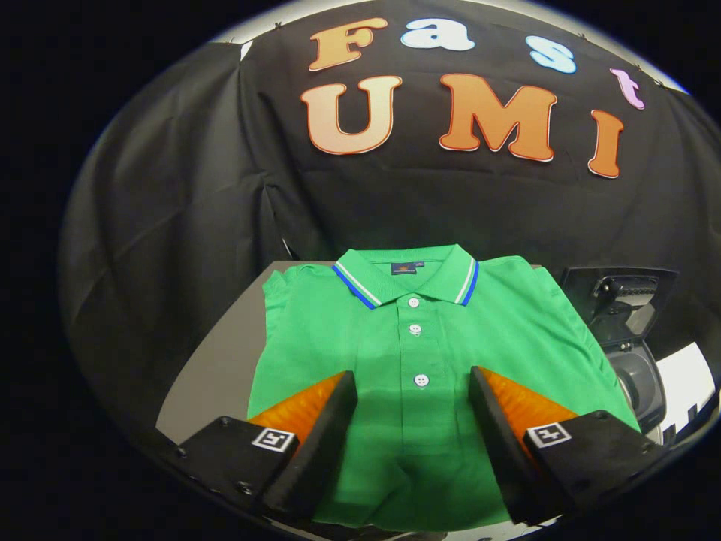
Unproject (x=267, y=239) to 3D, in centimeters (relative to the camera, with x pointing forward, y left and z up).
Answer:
(98.3, 39.5, 15.0)

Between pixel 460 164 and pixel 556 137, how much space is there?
37.7 centimetres

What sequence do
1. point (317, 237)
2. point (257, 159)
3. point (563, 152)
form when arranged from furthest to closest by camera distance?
point (317, 237) → point (257, 159) → point (563, 152)

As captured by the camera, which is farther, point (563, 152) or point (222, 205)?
point (222, 205)

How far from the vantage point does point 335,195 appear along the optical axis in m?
0.906

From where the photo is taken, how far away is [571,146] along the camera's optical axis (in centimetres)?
49.4

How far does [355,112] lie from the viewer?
66.5 centimetres

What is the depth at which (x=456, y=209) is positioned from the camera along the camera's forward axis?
78.2 cm

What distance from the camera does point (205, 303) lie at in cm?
83.8

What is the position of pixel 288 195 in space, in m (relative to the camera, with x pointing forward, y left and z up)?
(0.941, 0.308, 0.346)

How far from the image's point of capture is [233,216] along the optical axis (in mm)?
832

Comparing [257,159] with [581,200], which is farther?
[257,159]

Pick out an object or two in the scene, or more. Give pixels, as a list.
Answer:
- small washing machine (639, 379)
- grey table (215, 376)
- folded green polo shirt (421, 338)

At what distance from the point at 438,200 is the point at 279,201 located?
0.624 m

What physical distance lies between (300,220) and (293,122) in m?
0.473

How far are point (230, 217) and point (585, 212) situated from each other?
133.5 cm

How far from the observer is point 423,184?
76.5 cm

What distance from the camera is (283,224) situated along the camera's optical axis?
100.8 centimetres
